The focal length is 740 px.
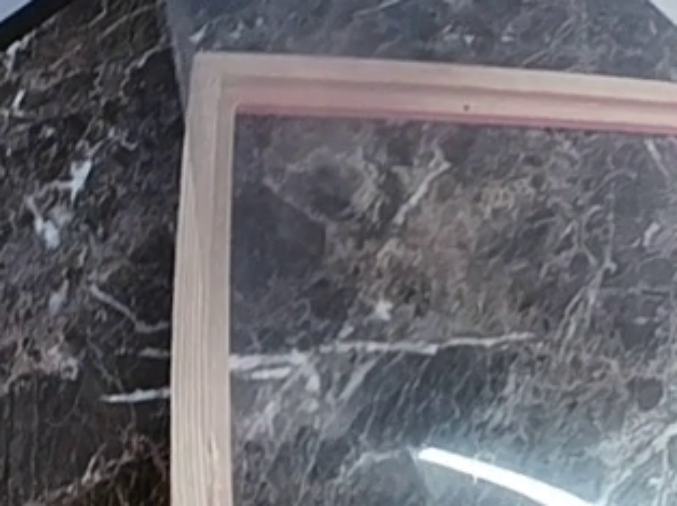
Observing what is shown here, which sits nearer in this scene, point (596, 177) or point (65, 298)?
point (65, 298)

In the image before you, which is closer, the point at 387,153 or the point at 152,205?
the point at 152,205

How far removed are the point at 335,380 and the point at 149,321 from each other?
0.07 metres

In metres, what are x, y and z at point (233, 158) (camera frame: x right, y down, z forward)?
(-0.046, -0.041, 0.320)

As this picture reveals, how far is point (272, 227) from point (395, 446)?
103 millimetres

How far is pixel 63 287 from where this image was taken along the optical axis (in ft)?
0.93

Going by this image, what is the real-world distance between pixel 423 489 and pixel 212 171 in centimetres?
15.5

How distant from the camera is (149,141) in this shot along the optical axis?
0.32 m

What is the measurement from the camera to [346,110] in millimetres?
340

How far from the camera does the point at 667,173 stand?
1.139 feet

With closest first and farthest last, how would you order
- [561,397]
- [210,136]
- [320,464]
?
[320,464] < [561,397] < [210,136]

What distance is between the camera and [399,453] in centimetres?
27.0

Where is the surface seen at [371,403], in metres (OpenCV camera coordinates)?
(0.012, 0.057, 0.278)

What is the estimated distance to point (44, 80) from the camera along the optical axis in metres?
0.33

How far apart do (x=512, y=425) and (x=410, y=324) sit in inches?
2.24

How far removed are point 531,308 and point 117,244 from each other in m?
0.17

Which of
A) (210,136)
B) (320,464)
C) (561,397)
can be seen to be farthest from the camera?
(210,136)

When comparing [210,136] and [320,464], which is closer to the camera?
[320,464]

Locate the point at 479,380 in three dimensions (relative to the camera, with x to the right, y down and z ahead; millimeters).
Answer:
(55, 51, 286)

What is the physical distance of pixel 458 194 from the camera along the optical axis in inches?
12.84

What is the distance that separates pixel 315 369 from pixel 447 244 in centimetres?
8.0

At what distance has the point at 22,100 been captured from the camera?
322 millimetres

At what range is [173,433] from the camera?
0.815 feet
